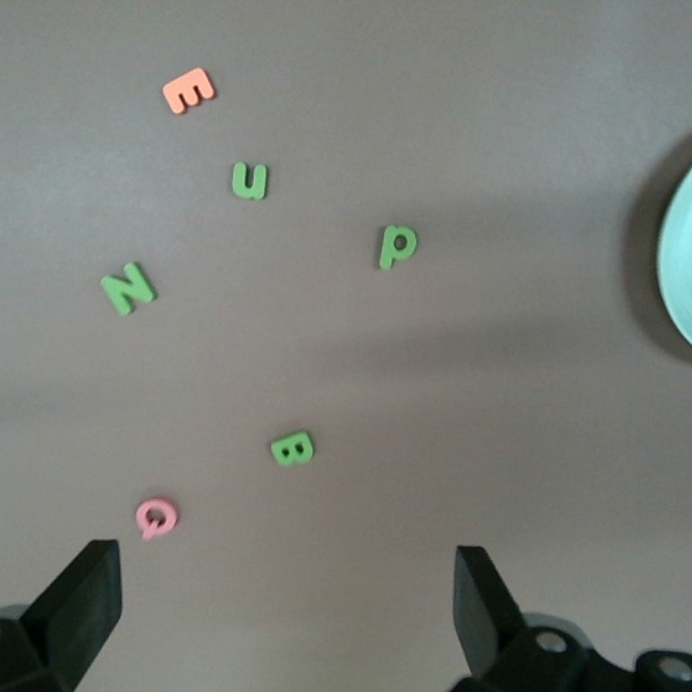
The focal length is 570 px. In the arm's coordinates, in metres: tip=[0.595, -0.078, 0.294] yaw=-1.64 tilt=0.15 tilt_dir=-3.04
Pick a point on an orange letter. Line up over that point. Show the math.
Orange letter: at (194, 87)
Going straight down, the gripper lands at: (301, 352)
Offset right in the picture: about -0.069 m
Offset up in the picture: about 0.194 m
Picture right, in the arm's axes = (cos(yaw), sin(yaw)) = (cos(-1.64), sin(-1.64)) = (-0.069, -0.998)
Picture up, in the arm's axes = (-sin(yaw), cos(yaw)) = (0.998, -0.069)
Move = offset right * picture right + offset up * picture up = -0.069 * (-0.069, -0.998) + 0.194 * (0.998, -0.069) = (0.198, 0.055) m
Target = tip + move = (0.595, -0.078) + (0.198, 0.055) = (0.793, -0.023) m
Length of the move = sqrt(0.198^2 + 0.055^2) = 0.205 m
Lined up before moving (within 0.02 m)? 0.205 >= 0.02, so no
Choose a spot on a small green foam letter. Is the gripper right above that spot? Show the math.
Small green foam letter: at (129, 289)
Going straight down, the gripper lands at: (301, 352)
Offset right in the picture: about -0.127 m
Offset up in the picture: about 0.054 m
Picture right, in the arm's axes = (cos(yaw), sin(yaw)) = (cos(-1.64), sin(-1.64)) = (-0.069, -0.998)
Picture up, in the arm's axes = (-sin(yaw), cos(yaw)) = (0.998, -0.069)
Move = offset right * picture right + offset up * picture up = -0.127 * (-0.069, -0.998) + 0.054 * (0.998, -0.069) = (0.063, 0.123) m
Target = tip + move = (0.595, -0.078) + (0.063, 0.123) = (0.658, 0.045) m
Length of the move = sqrt(0.063^2 + 0.123^2) = 0.138 m
Lined up (within 0.02 m)? 0.138 >= 0.02, so no
